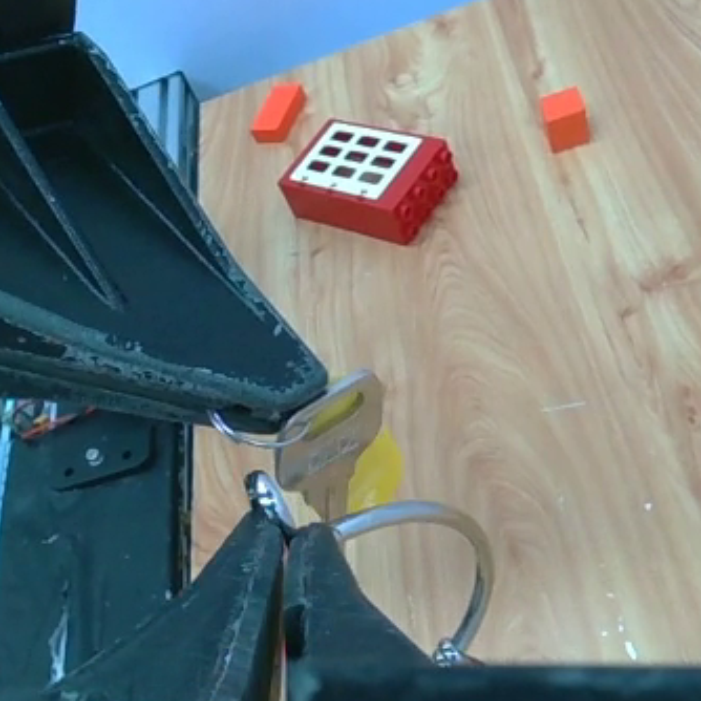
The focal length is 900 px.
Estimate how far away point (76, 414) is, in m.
0.574
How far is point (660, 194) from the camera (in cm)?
51.9
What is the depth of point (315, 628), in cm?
9.6
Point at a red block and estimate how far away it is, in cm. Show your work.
Pixel: (368, 183)
Opposite edges: (296, 159), (444, 198)
Span in the image = sqrt((444 - 296)^2 + (198 - 159)^2) = 153 px
Physical span: about 10.5 cm
Depth = focal length * physical span / span in the image = 900 * 10.5 / 153 = 61.8 cm
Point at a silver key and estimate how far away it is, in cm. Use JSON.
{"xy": [317, 460], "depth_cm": 16.5}
